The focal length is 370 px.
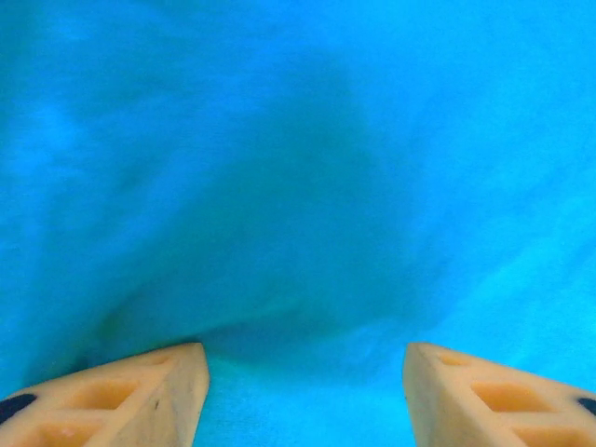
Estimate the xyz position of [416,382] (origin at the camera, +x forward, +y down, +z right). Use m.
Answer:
(0.084, 0.037, 0.027)

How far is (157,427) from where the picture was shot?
0.067 m

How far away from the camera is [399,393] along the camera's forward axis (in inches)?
4.11

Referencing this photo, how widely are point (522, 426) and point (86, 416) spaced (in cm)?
6.9

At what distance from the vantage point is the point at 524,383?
69 millimetres

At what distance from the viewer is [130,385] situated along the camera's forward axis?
0.229 feet

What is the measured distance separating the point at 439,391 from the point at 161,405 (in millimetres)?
53

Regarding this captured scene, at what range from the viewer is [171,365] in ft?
0.248

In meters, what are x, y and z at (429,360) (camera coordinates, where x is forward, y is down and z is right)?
(0.078, 0.030, 0.028)

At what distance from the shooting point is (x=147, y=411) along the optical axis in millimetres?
63

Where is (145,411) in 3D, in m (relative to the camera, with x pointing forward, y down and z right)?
(0.062, 0.032, -0.026)

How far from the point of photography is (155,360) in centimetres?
7.8

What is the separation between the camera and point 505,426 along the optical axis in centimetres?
5.6

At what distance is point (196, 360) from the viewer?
0.290 ft

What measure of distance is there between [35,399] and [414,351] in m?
0.076
